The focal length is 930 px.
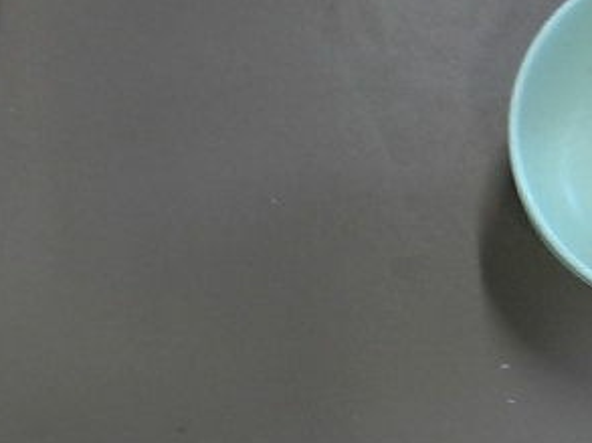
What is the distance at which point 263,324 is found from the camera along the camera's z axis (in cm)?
38.4

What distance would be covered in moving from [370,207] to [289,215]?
0.112 feet

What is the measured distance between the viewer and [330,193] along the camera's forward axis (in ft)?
1.297

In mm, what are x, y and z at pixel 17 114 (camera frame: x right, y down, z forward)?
(-122, -47, 416)

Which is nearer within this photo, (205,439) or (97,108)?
(205,439)

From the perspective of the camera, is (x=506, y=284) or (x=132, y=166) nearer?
(x=506, y=284)

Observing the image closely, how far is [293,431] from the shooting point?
1.221 ft

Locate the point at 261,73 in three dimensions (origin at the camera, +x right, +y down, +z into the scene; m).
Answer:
(-0.015, -0.063, 0.411)

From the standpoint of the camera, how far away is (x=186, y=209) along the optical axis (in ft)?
1.309

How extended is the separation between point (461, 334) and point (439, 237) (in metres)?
0.041

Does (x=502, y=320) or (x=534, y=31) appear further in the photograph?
(x=534, y=31)

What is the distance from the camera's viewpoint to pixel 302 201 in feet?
1.298

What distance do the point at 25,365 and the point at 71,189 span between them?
77 mm

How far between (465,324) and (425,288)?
0.87 inches

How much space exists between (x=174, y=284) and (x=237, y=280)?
0.026 m

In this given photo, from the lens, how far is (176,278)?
392 mm

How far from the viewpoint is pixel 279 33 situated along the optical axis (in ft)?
1.360

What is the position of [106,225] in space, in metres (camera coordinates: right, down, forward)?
(-0.081, 0.002, 0.400)

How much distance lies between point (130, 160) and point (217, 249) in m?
0.055

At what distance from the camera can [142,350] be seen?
386mm

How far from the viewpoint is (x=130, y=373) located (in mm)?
384
